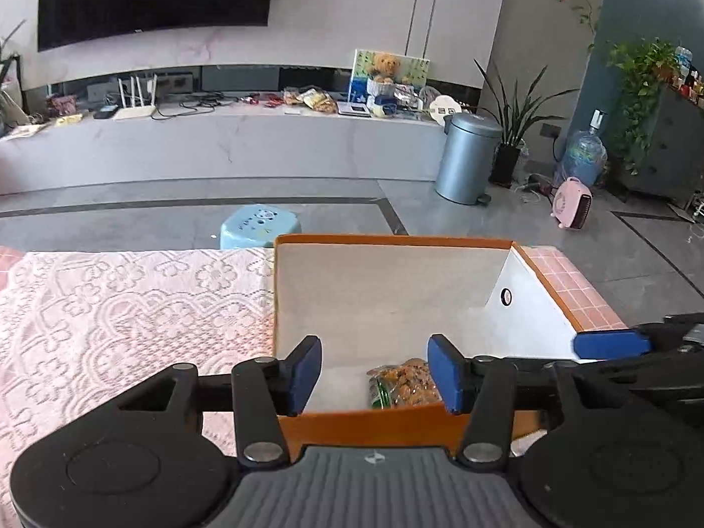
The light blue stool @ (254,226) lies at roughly 105.1 centimeters from the camera.
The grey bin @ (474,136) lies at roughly 154.9 centimeters from the camera.
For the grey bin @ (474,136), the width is 23.3 centimeters.
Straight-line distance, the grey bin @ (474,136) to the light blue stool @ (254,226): 103.0 centimeters.
